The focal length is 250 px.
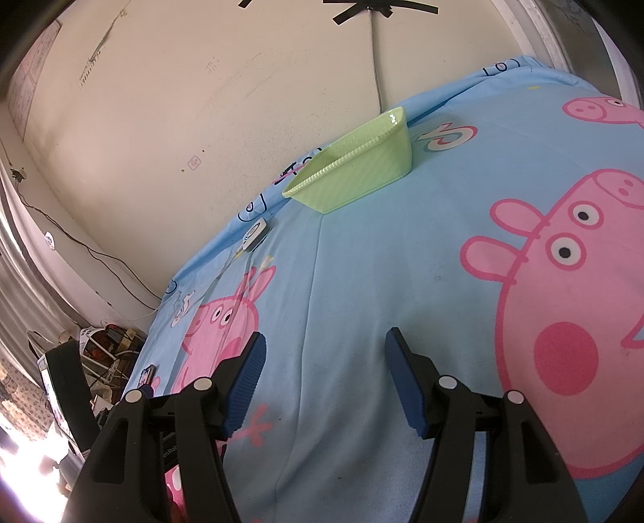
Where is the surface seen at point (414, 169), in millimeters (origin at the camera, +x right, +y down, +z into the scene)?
(99, -114, 240)

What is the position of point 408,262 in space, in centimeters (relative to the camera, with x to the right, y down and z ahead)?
(5.5, -0.8, 15.6)

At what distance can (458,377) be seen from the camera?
0.292 ft

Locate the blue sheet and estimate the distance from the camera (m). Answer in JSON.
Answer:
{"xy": [362, 282], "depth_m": 0.174}

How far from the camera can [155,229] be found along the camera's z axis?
0.58m

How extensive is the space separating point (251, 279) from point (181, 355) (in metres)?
0.17

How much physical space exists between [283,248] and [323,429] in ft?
0.79

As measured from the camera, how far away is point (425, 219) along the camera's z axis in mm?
173

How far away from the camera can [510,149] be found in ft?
0.50

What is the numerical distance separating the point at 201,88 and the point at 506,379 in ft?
1.94

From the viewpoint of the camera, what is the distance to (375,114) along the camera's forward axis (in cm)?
38.2

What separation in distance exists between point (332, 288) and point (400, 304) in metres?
0.07

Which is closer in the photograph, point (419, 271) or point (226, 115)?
point (419, 271)

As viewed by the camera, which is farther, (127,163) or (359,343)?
(127,163)

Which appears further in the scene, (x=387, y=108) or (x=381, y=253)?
(x=387, y=108)

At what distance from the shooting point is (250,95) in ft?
1.20

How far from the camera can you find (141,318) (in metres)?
0.70

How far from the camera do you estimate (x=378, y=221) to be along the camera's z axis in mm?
216
